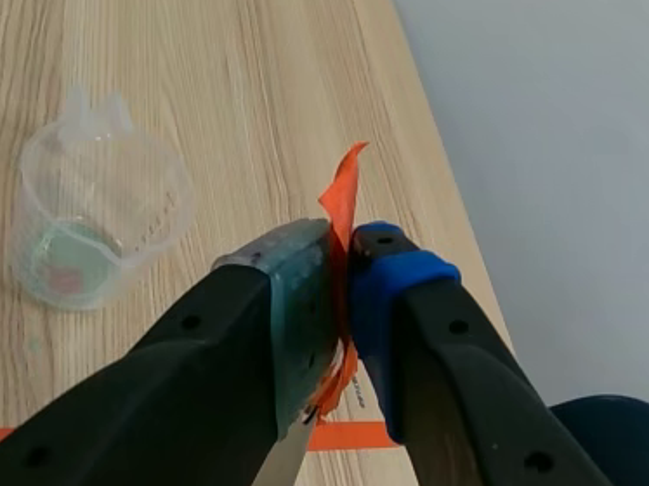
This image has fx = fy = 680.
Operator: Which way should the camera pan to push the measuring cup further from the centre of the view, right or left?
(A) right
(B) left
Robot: A
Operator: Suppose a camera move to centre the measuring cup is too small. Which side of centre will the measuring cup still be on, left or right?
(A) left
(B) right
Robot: A
